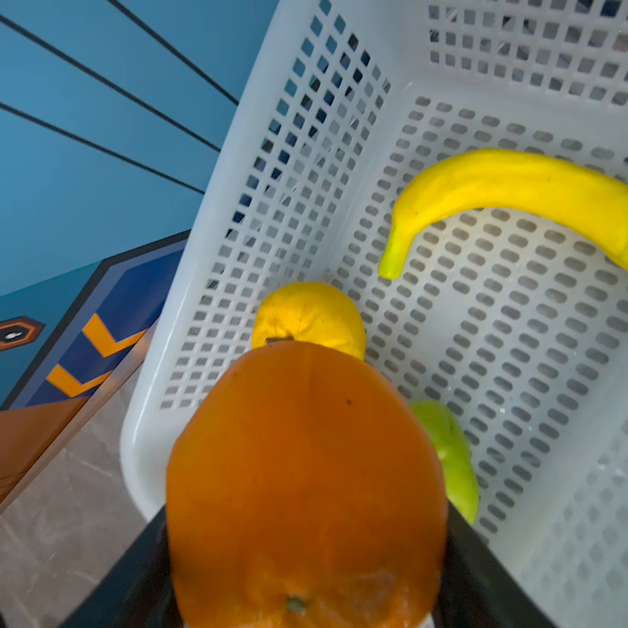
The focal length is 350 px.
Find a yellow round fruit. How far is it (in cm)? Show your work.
Pixel: (307, 312)
Edge pixels: (257, 312), (363, 323)
Apparent size = √((363 - 257)² + (323 - 312)²) = 107 px
Physical size ≈ 6.6 cm
Distance from the camera = focal length · physical size / apparent size = 350 · 6.6 / 107 = 21.6 cm
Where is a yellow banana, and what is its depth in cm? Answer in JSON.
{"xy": [493, 177], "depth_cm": 19.1}
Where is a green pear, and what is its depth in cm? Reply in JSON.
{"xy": [433, 415], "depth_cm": 19.2}
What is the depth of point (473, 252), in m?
0.224
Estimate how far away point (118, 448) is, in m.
0.401
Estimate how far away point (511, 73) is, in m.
0.205
